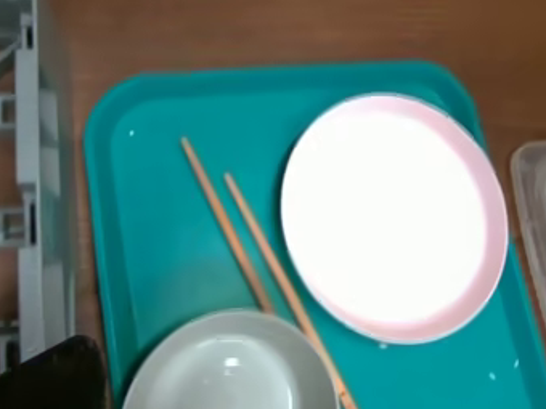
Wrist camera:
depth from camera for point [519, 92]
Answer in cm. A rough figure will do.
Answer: 46 cm
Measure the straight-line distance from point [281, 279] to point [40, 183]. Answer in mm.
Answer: 167 mm
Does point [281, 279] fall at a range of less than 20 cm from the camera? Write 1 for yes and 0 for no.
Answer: 0
